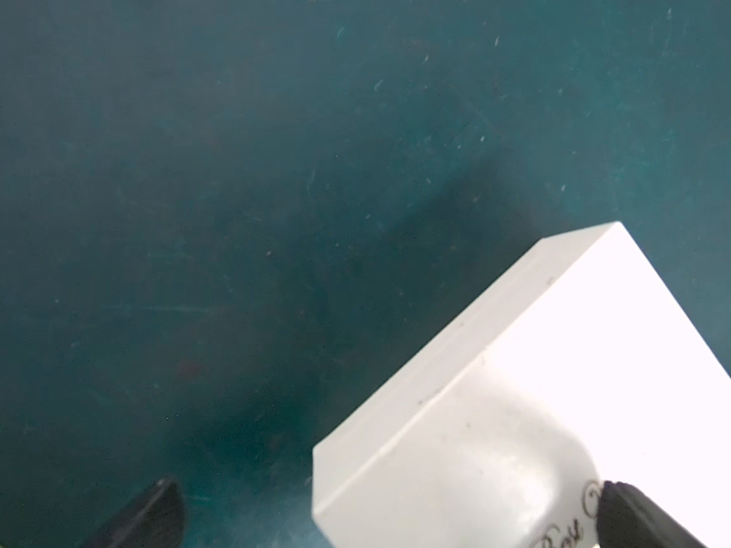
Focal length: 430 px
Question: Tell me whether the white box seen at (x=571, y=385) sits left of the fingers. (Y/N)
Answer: N

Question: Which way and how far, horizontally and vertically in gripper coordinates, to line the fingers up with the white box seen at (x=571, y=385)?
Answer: right: 3.8 cm; up: 2.6 cm

